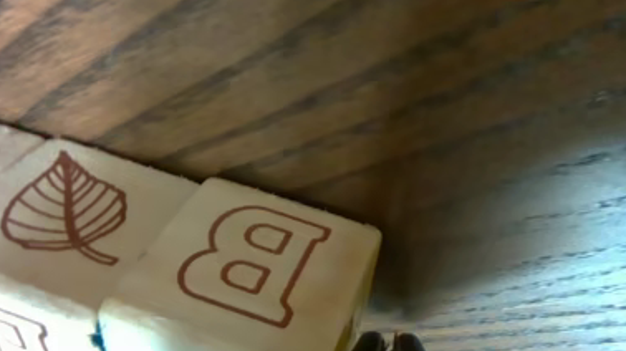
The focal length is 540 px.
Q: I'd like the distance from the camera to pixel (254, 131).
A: Its depth is about 9 cm.
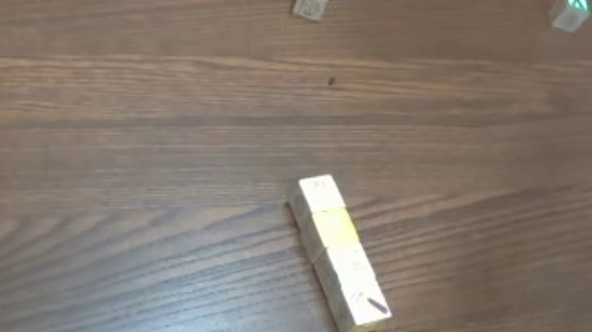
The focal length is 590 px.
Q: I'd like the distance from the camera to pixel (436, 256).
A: Its depth is about 50 cm.
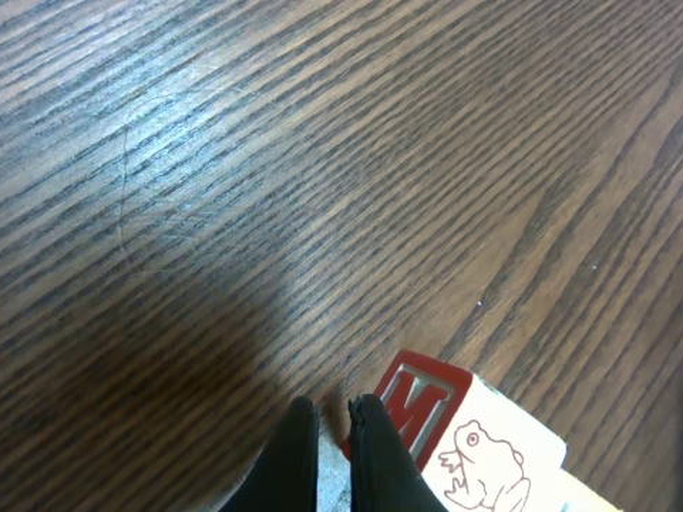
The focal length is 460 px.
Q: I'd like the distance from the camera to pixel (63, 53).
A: Its depth is about 9 cm.
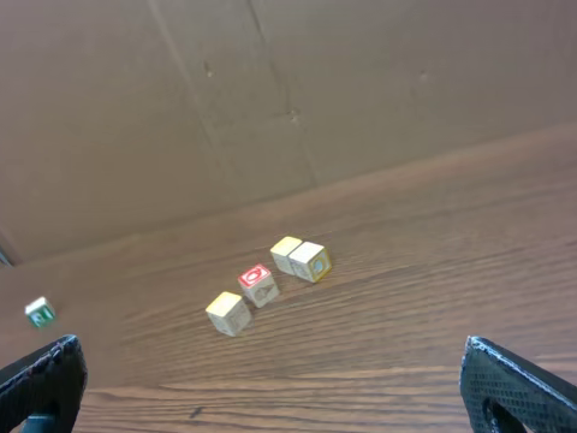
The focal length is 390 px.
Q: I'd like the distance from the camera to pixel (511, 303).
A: Its depth is about 31 cm.
